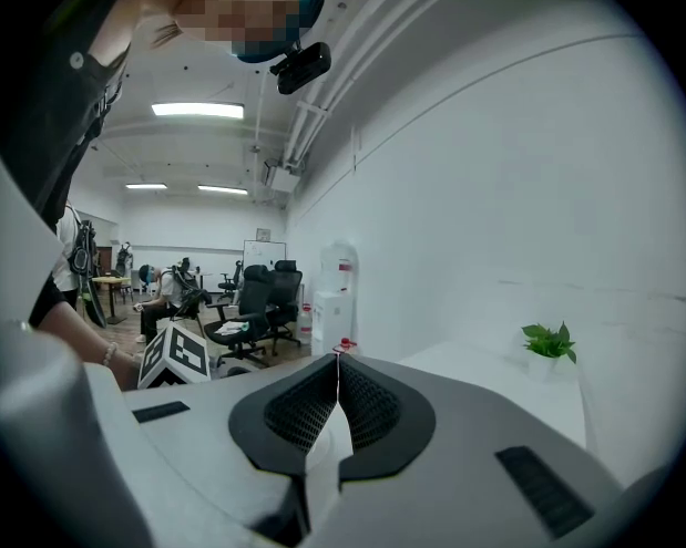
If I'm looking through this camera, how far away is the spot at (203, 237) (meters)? 3.75
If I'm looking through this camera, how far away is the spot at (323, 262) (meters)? 1.50
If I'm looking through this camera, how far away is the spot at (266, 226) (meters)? 4.51
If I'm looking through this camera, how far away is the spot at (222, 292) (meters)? 4.14
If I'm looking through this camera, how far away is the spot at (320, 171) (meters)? 2.40
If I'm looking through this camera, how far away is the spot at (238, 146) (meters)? 2.46
